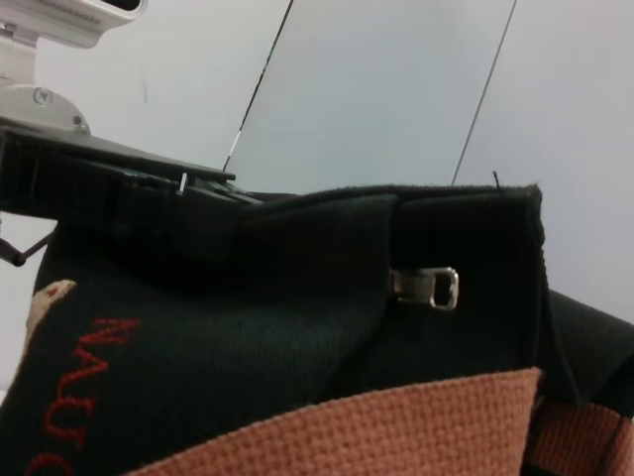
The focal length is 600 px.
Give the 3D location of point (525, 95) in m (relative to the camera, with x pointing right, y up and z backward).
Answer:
(0.229, 0.163, -0.685)

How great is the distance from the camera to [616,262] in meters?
0.58

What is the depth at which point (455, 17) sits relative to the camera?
773 millimetres

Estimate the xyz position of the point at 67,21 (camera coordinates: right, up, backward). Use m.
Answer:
(-0.136, 0.116, -0.321)

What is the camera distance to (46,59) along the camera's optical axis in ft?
2.39

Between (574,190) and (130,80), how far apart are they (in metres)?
0.57

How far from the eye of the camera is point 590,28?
0.67 metres

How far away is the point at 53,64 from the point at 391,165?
1.414 ft

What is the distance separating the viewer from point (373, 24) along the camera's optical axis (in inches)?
33.64

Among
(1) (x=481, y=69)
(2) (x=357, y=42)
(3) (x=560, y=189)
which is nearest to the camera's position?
(3) (x=560, y=189)

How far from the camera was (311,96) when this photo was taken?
88.5cm

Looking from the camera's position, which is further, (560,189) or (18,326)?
(18,326)

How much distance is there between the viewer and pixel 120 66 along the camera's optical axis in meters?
0.80

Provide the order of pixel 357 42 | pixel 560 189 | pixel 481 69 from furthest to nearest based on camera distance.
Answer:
pixel 357 42 → pixel 481 69 → pixel 560 189

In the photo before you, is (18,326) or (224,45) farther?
(224,45)

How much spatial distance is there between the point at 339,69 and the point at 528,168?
33.6 centimetres

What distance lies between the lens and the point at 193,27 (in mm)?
864

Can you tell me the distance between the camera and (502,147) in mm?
681

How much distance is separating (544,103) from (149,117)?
51.5 centimetres

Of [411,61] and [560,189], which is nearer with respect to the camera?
[560,189]

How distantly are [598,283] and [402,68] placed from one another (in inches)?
14.94

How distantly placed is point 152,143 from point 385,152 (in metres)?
0.33

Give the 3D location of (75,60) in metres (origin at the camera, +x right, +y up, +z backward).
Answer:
(-0.308, 0.222, -0.754)
